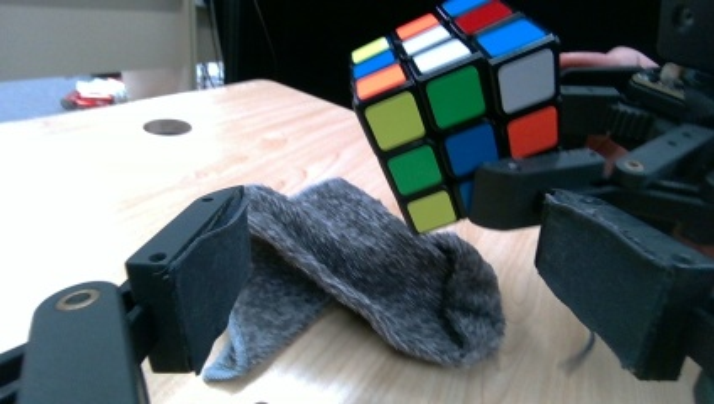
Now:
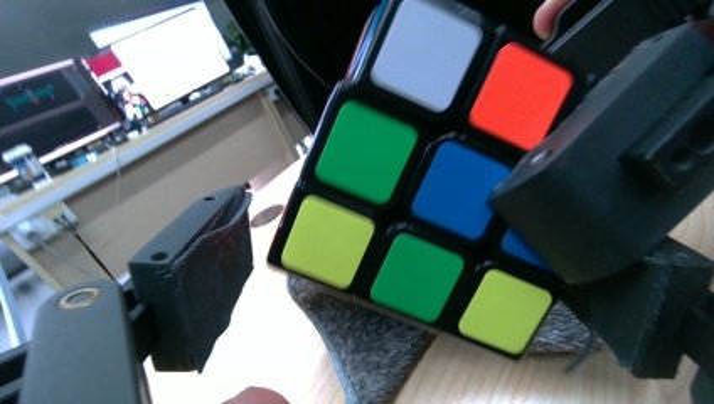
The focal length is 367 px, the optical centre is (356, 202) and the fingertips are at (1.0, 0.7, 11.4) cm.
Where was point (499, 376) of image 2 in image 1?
[370, 366]
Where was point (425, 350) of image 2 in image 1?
[313, 325]
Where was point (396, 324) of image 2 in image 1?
[296, 292]
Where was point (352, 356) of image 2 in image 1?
[246, 307]
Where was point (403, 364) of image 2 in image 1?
[292, 330]
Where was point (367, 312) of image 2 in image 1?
[273, 271]
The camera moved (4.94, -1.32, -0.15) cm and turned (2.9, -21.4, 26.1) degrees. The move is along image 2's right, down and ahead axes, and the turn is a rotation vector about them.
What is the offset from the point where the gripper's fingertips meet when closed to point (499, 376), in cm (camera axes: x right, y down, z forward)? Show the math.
Match in image 1: (370, 366)
Lens distortion: small
Corrected for the turn = (370, 366) rotated by (-2.9, 21.4, -26.1) degrees = (605, 351)
Parallax in x = 605 - 499 = 106 px
Pixels from centre = 605 - 356 = 249 px
Depth = (focal length * move right - pixels from centre * move ahead) / parallax = (367 * 4.94 - 249 * (-0.15)) / 106 = (1812.98 - (-37.35)) / 106 = 1850.33 / 106 = 17.5 cm
Right of the camera = (x - centre x) * depth / focal length = (499 - 356) * 17.5 / 367 = 6.8 cm
Down from the camera = (y - centre y) * depth / focal length = (376 - 202) * 17.5 / 367 = 8.3 cm
Offset = (right, down, depth) - fingertips = (6.8, 8.3, 17.5) - (1.0, 0.7, 11.4) = (5.8, 7.6, 6.1) cm
If I closed now, would that point be between the fingertips? no
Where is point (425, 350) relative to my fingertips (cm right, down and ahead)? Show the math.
Match in image 1: (313, 325)
Lens distortion: small
Corrected for the turn = (313, 325) rotated by (-2.9, 21.4, -26.1) degrees = (517, 328)
Parallax in x = 517 - 425 = 92 px
Pixels from centre = 517 - 356 = 161 px
Depth = (focal length * move right - pixels from centre * move ahead) / parallax = (367 * 4.94 - 161 * (-0.15)) / 92 = (1812.98 - (-24.15)) / 92 = 1837.13 / 92 = 20.0 cm
Right of the camera = (x - centre x) * depth / focal length = (425 - 356) * 20.0 / 367 = 3.8 cm
Down from the camera = (y - centre y) * depth / focal length = (350 - 202) * 20.0 / 367 = 8.1 cm
Offset = (right, down, depth) - fingertips = (3.8, 8.1, 20.0) - (1.0, 0.7, 11.4) = (2.8, 7.4, 8.6) cm
If I closed now, would that point be between the fingertips? no
